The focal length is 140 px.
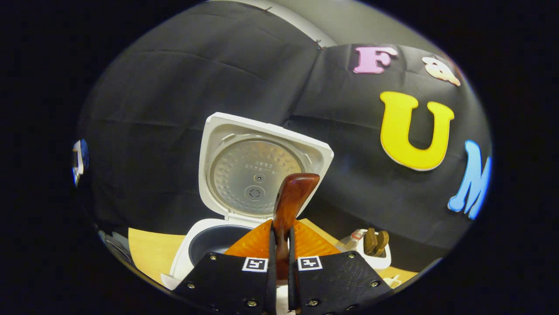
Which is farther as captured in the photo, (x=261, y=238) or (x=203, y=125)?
(x=203, y=125)

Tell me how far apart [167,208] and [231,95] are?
0.715m

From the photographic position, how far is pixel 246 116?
0.655m

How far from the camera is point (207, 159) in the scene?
208mm

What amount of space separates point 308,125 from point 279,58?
20.56 inches

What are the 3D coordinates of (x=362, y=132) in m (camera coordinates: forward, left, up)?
(0.503, -0.344, 0.127)

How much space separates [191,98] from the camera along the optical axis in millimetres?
451

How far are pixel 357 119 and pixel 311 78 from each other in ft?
1.726

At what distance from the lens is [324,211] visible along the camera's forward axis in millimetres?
566

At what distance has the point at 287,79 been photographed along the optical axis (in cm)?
72.9

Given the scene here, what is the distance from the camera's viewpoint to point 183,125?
0.473 meters

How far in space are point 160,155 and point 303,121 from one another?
74.3 cm

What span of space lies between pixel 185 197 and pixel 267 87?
2.552 ft

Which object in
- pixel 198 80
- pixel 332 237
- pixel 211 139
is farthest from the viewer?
pixel 332 237

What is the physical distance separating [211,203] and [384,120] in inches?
25.51

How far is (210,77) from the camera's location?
0.466 metres

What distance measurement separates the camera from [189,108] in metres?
0.464

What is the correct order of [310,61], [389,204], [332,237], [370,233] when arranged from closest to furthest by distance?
[370,233] → [389,204] → [332,237] → [310,61]

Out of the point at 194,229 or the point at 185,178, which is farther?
the point at 185,178

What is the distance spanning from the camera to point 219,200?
243mm

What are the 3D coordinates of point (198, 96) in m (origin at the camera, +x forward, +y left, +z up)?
(0.472, 0.346, 0.308)

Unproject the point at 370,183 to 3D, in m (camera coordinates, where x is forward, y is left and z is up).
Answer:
(0.449, -0.350, -0.105)
